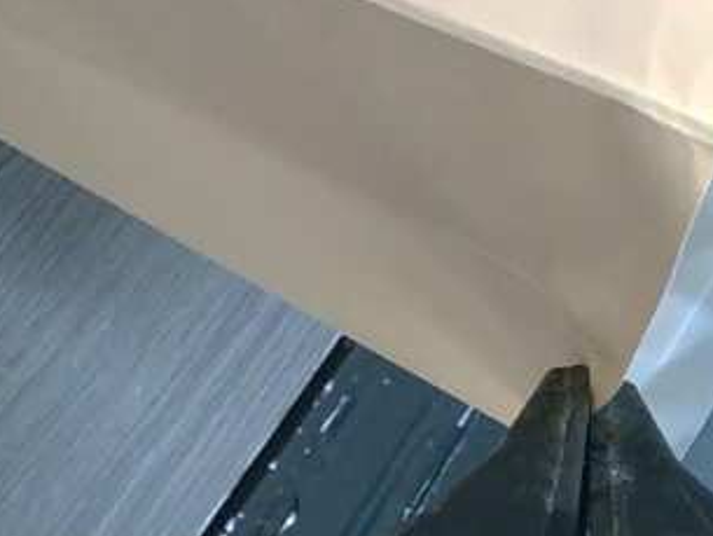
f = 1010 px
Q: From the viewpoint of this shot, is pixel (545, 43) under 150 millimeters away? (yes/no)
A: Yes
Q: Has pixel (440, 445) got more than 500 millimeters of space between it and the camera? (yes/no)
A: No
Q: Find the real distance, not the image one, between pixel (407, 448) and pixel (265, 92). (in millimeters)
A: Roughly 264 millimeters
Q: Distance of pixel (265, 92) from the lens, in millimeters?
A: Roughly 147 millimeters
